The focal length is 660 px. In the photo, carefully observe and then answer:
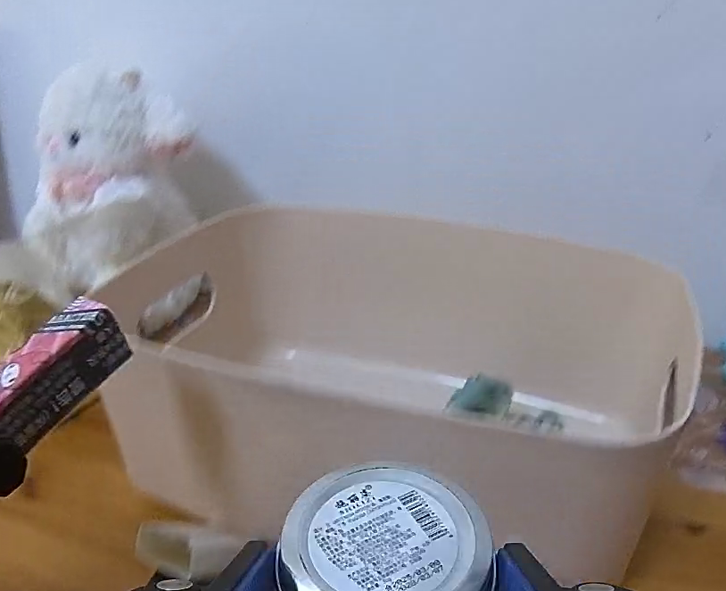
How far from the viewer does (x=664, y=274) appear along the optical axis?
0.36 m

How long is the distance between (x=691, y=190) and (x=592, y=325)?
0.18m

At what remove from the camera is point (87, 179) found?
1.674ft

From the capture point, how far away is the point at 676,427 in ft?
0.71

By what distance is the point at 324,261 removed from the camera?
46.0cm

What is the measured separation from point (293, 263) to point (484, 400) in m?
0.18

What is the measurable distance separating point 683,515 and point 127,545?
314 millimetres

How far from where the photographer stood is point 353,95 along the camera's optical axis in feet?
1.77

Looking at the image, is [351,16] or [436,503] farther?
[351,16]

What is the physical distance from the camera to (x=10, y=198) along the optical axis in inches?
27.33

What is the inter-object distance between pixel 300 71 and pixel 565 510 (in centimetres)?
43.4

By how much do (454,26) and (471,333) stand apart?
244 mm

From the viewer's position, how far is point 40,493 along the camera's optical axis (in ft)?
1.19

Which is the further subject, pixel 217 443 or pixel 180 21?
pixel 180 21

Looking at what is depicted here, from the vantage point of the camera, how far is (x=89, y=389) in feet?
0.70

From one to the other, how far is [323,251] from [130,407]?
0.19 meters

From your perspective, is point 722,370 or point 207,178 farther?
point 207,178

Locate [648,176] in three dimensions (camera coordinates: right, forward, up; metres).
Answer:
(0.222, 0.488, 0.100)

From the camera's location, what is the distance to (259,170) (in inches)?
23.37

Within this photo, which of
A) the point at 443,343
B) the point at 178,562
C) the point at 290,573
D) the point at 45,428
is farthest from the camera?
the point at 443,343

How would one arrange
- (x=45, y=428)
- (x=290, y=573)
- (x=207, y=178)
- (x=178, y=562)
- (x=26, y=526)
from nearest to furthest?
1. (x=290, y=573)
2. (x=45, y=428)
3. (x=178, y=562)
4. (x=26, y=526)
5. (x=207, y=178)

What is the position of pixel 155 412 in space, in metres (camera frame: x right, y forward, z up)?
(-0.097, 0.296, -0.052)

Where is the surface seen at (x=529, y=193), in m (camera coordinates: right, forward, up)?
(0.133, 0.527, 0.085)
